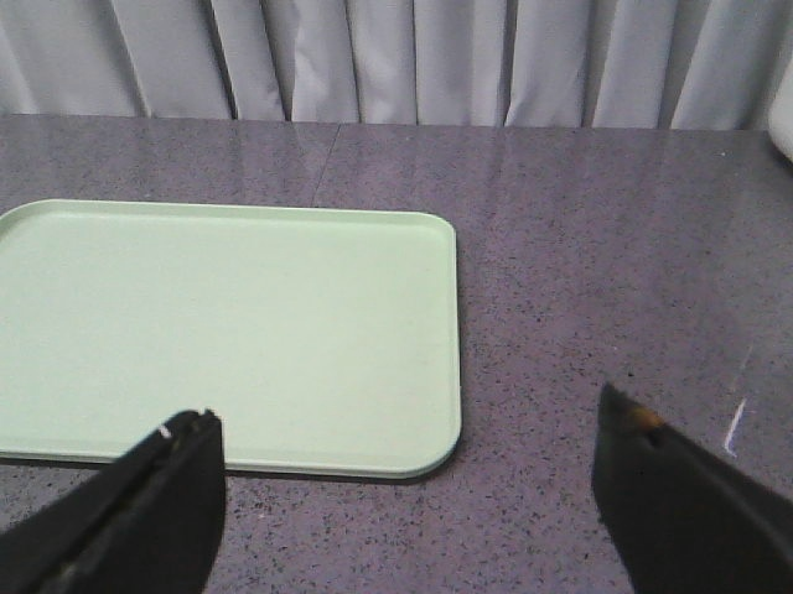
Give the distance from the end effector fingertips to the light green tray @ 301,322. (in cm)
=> 30.7 cm.
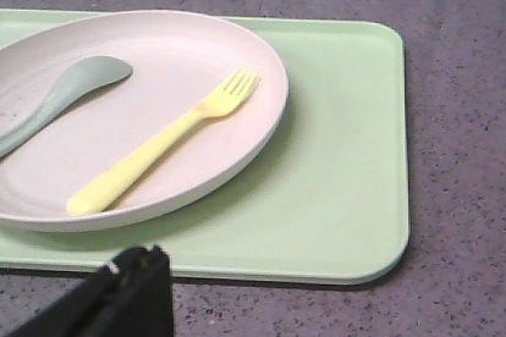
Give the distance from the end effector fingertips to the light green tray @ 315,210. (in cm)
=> 24.1 cm.
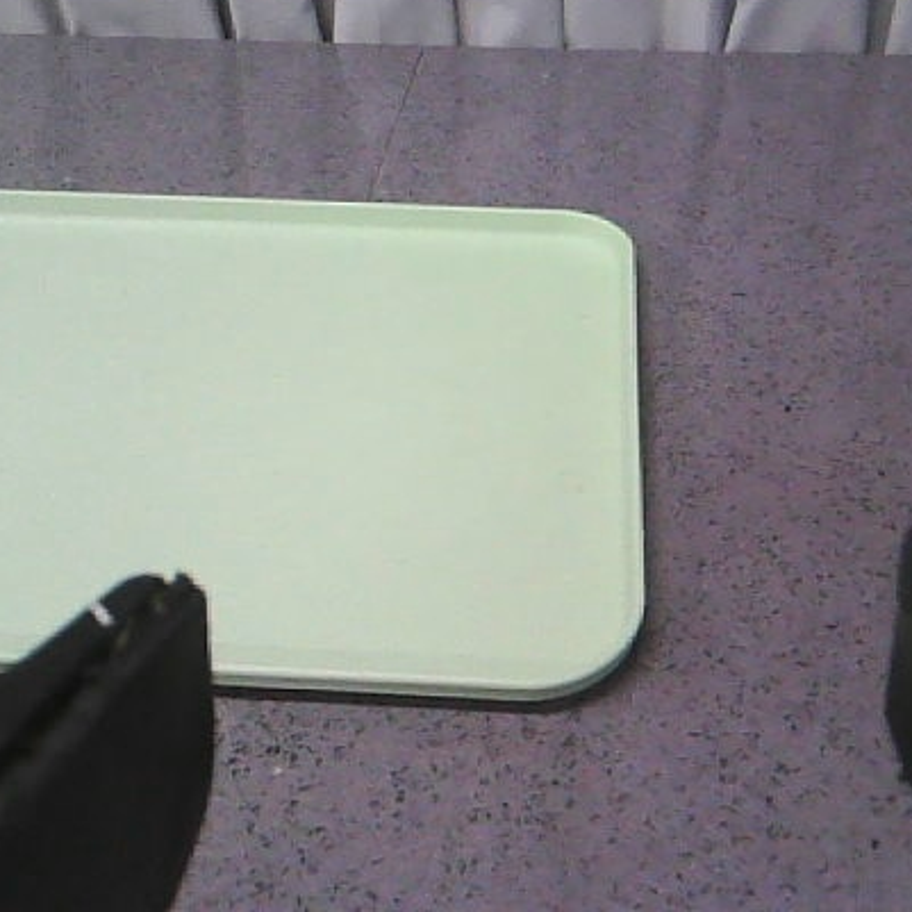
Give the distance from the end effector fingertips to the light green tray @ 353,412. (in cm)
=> 30.6 cm.
